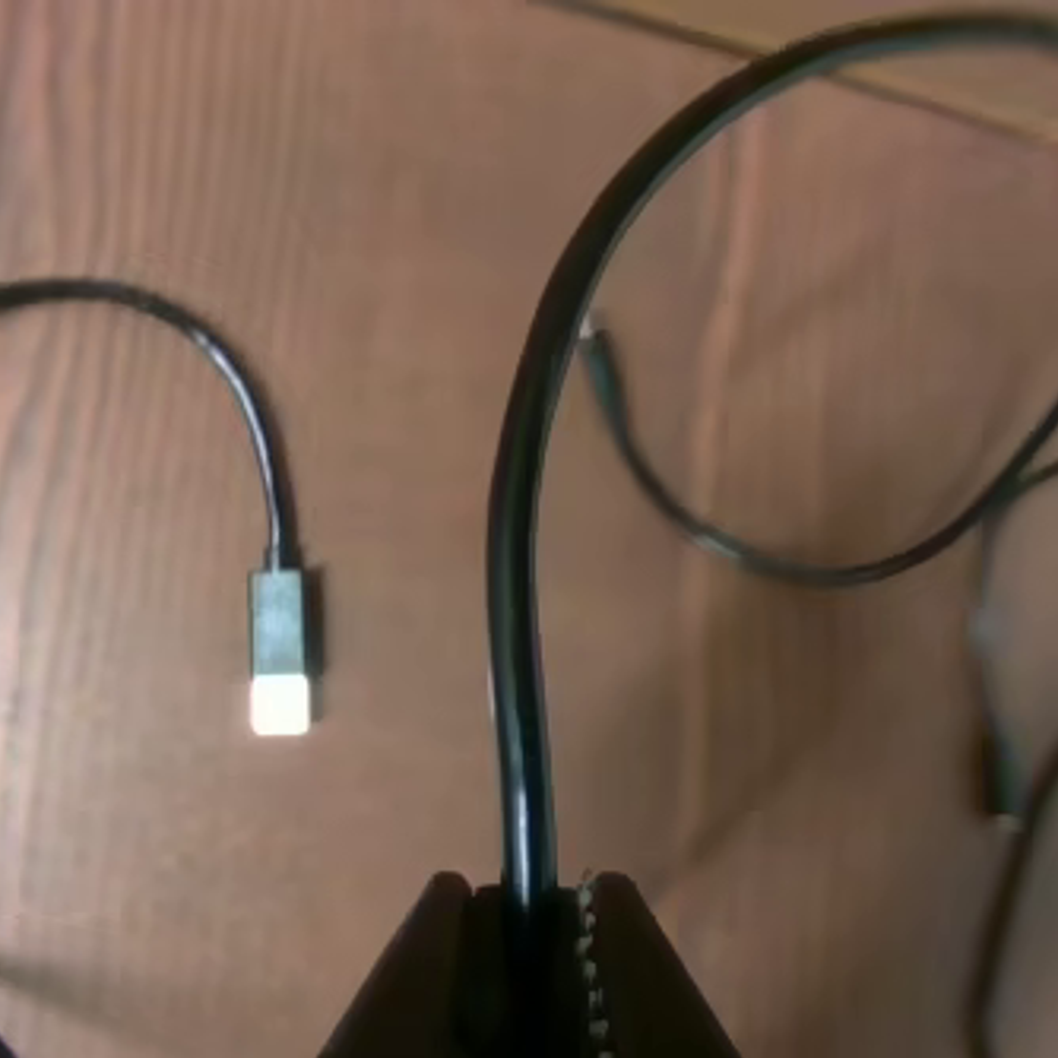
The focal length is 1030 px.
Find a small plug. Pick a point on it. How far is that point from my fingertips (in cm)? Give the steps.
Where the fingertips would meet: pixel (522, 935), depth ≈ 9.5 cm
Small plug: pixel (283, 663), depth ≈ 26.1 cm
Forward = object depth − fingertip depth = 26.1 − 9.5 = 16.6 cm
Right of the fingertips ≈ -6.2 cm
Down from the fingertips ≈ -1.0 cm
Total distance = √(forward² + right² + down²) = √(16.6² + (-6.2)² + (-1.0)²) = 17.7 cm
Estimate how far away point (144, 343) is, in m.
0.255
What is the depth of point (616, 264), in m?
0.294
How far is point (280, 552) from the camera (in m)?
0.262
